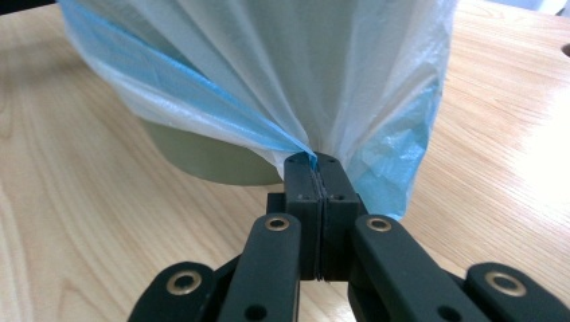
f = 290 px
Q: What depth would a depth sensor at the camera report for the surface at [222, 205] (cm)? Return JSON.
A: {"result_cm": 15.9}
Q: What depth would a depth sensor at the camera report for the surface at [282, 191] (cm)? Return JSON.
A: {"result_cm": 16.6}
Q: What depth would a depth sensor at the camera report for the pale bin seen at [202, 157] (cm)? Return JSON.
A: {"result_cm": 15.9}
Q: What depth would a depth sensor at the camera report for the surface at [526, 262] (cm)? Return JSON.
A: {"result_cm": 13.2}
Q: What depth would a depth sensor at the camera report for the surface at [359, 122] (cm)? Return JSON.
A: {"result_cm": 11.4}
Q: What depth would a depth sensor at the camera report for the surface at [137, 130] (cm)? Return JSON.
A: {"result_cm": 20.6}
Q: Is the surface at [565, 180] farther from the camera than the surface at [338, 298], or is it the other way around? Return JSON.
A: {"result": "surface at [565, 180]"}
